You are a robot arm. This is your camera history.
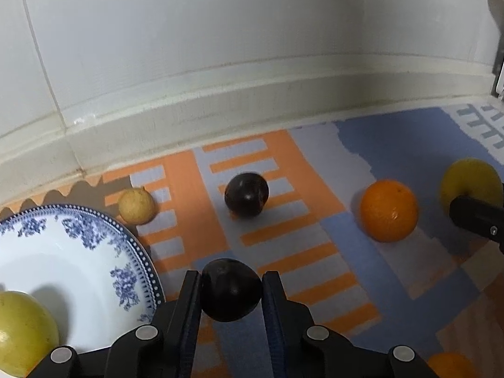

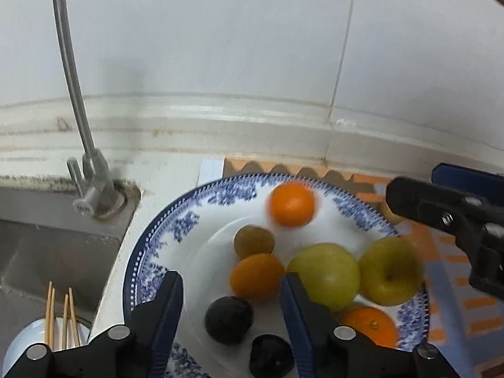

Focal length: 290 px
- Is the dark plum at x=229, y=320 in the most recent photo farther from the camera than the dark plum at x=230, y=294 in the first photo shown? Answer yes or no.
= Yes
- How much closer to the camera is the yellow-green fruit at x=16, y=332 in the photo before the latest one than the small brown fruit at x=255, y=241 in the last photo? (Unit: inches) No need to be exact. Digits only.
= 4
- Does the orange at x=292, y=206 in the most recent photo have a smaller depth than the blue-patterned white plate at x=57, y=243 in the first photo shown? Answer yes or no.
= No
